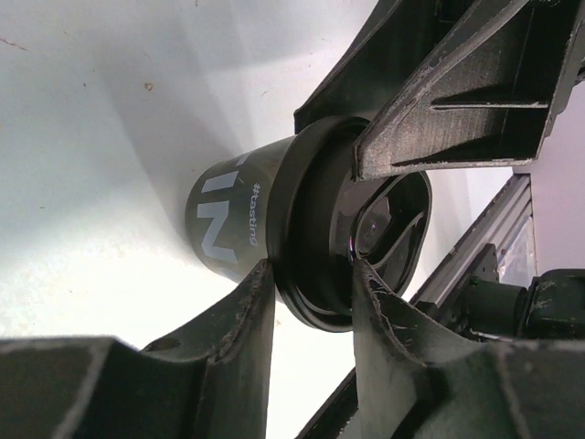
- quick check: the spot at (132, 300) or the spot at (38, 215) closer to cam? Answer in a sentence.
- Between the spot at (132, 300) and the spot at (38, 215), the one that comes first in depth is the spot at (38, 215).
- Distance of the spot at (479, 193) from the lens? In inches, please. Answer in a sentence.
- The spot at (479, 193) has a depth from the camera of 19.9 in.
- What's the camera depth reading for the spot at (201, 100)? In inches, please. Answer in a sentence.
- Relative to the camera, the spot at (201, 100) sits at a depth of 8.6 in.
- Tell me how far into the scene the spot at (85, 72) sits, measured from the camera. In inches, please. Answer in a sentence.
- Measured from the camera, the spot at (85, 72) is 7.0 in away.
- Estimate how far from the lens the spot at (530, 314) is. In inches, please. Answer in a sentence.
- The picture puts the spot at (530, 314) at a depth of 15.4 in.
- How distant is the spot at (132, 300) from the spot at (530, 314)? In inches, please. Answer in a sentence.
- The estimated distance from the spot at (132, 300) to the spot at (530, 314) is 15.1 in.
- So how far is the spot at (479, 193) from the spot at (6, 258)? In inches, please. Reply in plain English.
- Straight-line distance, the spot at (479, 193) to the spot at (6, 258): 19.8 in.
